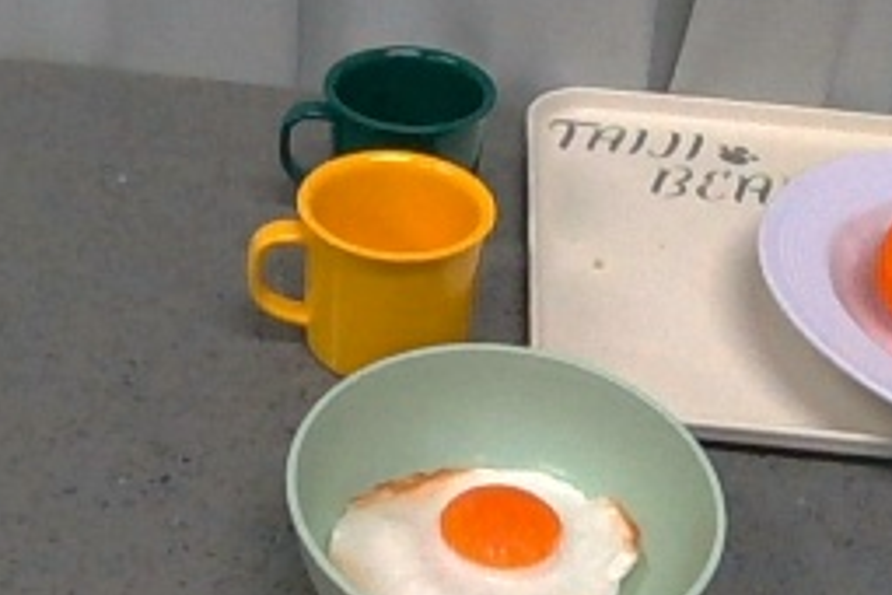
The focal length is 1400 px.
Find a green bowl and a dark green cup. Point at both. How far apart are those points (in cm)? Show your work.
Green bowl: pixel (452, 404), depth ≈ 48.3 cm
Dark green cup: pixel (393, 96), depth ≈ 64.6 cm
Offset across the image ≈ 12.7 cm
Depth offset = 64.6 - 48.3 = 16.3 cm
Distance = √(offset across the image² + depth offset²) = √(12.7² + 16.3²) = 20.7 cm
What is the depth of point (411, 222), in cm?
56.7
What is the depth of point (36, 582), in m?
0.458
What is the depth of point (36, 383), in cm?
54.5
